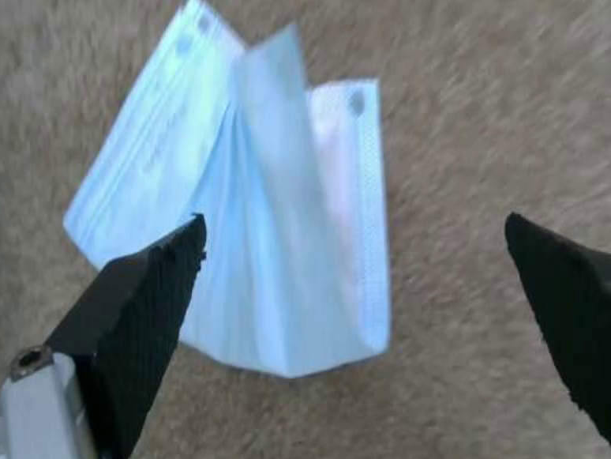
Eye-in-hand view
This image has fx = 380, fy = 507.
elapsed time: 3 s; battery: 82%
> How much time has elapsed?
The elapsed time is 3 s.
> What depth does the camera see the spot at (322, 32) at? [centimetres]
14.1 cm
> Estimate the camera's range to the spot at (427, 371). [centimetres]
12.9 cm
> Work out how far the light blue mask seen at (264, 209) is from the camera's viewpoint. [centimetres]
14.0 cm
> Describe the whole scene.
A folded, rumpled pale blue face mask rests on a speckled brown surface that looks like carpet. Two black gripper fingers reach in from the left and right sides, with a grey metallic part visible at the lower left. The gripper is not closed on the mask.
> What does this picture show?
A crumpled light blue disposable face mask lies on a brownish carpet-like surface between two black gripper fingers.
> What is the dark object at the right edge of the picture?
A black gripper finger
